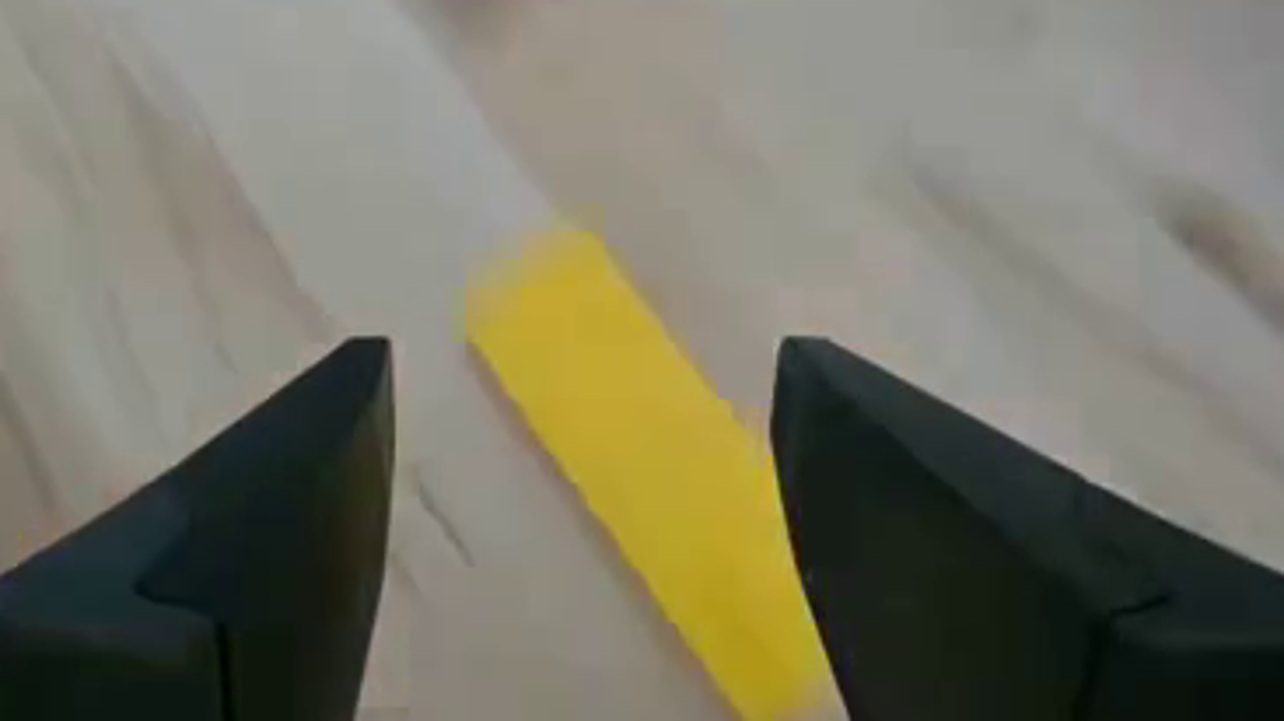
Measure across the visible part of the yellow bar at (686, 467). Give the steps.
Actual size ≈ 3.2 cm
Opposite edges: (602, 529), (749, 422)
Apparent size = √((749 − 602)² + (529 − 422)²) = 182 px
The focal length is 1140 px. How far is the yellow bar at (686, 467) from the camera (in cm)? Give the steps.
Depth = focal length × actual size ÷ apparent size = 1140 × 3.2 ÷ 182 = 20.0 cm
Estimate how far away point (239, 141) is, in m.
0.245
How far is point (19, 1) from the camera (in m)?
0.274
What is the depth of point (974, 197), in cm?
21.0
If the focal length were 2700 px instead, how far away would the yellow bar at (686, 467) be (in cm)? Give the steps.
Depth = focal length × actual size ÷ apparent size = 2700 × 3.2 ÷ 182 = 47.5 cm
